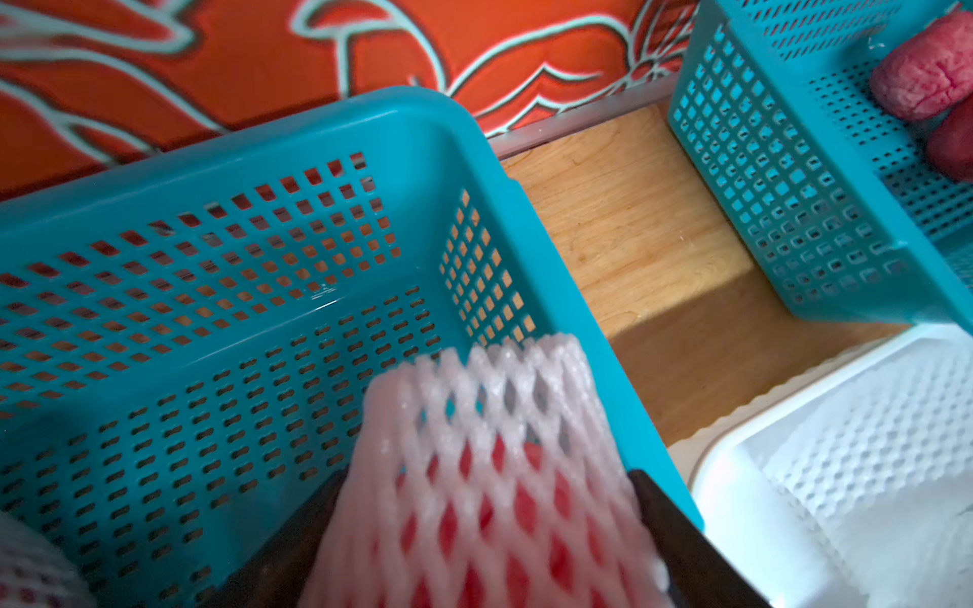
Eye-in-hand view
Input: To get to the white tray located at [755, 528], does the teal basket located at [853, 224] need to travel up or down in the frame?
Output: Down
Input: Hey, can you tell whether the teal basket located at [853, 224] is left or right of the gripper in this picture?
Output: Right
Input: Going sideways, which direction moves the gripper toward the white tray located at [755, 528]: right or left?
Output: Right
